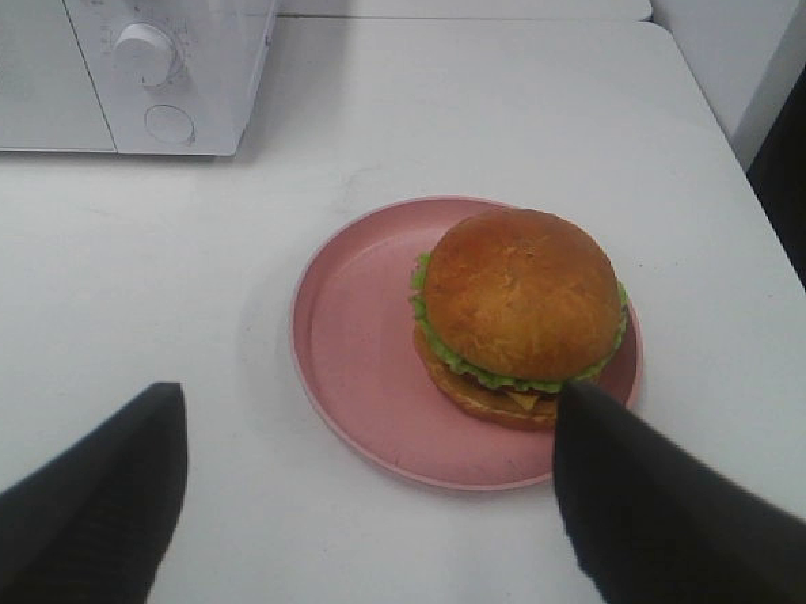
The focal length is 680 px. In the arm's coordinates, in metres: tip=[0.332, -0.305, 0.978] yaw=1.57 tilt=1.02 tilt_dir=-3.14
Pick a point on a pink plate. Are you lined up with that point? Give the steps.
Pink plate: pixel (357, 360)
Spot straight below the gripper: below the picture
Offset right in the picture ≈ -0.003 m
Offset up in the picture ≈ 0.152 m
Picture right, in the arm's axes = (cos(yaw), sin(yaw)) = (cos(1.57), sin(1.57)) = (0.001, 1.000)
Picture up, in the arm's axes = (-sin(yaw), cos(yaw)) = (-1.000, 0.001)
Move = offset right · picture right + offset up · picture up = -0.003 · (0.001, 1.000) + 0.152 · (-1.000, 0.001) = (-0.152, -0.003) m
New position = tip + move = (0.332, -0.305) + (-0.152, -0.003) = (0.180, -0.308) m
Distance to move = √((-0.152)² + (-0.003)²) = 0.152 m
Lined up (within 0.02 m)? 0.152 ≥ 0.02, so no
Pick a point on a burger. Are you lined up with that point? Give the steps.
Burger: pixel (521, 314)
Spot straight below the gripper: below the picture
Offset right in the picture ≈ 0.077 m
Offset up in the picture ≈ 0.126 m
Picture right, in the arm's axes = (cos(yaw), sin(yaw)) = (cos(1.57), sin(1.57)) = (0.001, 1.000)
Picture up, in the arm's axes = (-sin(yaw), cos(yaw)) = (-1.000, 0.001)
Move = offset right · picture right + offset up · picture up = 0.077 · (0.001, 1.000) + 0.126 · (-1.000, 0.001) = (-0.126, 0.077) m
New position = tip + move = (0.332, -0.305) + (-0.126, 0.077) = (0.206, -0.228) m
Distance to move = √((-0.126)² + 0.077²) = 0.148 m
Lined up (within 0.02 m)? 0.148 ≥ 0.02, so no
